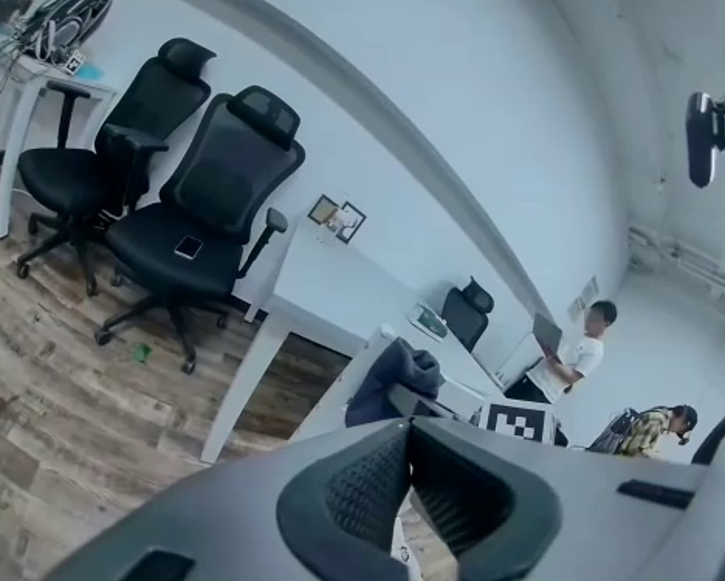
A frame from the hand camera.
From the lens, point (x=357, y=213) is about 1.4 m away.
As far as I can tell, point (x=494, y=216) is 1.4 m from the camera.
From where the picture was taken, point (x=400, y=344) is about 0.3 m away.
Between point (x=532, y=236) and point (x=508, y=343), the object deeper in the scene is point (x=508, y=343).
The estimated depth of point (x=587, y=174) from the camera is 1.3 m.
